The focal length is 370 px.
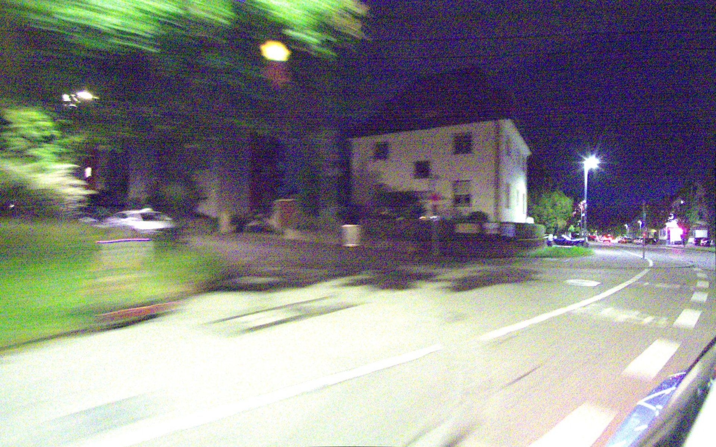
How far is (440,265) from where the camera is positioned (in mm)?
12619

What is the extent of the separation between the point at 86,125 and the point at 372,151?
1673cm

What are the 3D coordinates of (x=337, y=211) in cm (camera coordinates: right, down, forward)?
(-90, -41, 2167)

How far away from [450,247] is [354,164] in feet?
33.5

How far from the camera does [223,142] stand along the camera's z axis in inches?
1351

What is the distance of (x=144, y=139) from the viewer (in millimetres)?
9135

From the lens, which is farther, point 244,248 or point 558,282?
point 244,248

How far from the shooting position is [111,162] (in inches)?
1837

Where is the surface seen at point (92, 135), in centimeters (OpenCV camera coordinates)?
(-733, -228, 1042)

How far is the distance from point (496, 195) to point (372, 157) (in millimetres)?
8203

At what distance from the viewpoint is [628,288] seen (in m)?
9.00

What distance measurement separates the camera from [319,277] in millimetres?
8896

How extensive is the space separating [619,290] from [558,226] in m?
26.6

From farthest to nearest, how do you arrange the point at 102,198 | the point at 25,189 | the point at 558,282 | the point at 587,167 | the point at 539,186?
the point at 102,198
the point at 539,186
the point at 587,167
the point at 25,189
the point at 558,282

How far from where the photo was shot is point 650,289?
9002mm

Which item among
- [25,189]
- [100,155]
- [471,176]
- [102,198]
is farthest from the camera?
[100,155]

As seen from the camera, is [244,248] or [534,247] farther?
[534,247]

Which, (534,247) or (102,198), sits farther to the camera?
(102,198)

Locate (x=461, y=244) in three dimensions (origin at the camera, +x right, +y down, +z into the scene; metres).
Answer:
(5.06, 1.11, 17.21)

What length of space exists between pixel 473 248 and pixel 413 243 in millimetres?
2769

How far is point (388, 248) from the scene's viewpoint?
18559 millimetres

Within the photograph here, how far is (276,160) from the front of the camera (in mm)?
39240

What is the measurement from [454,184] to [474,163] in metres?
1.57
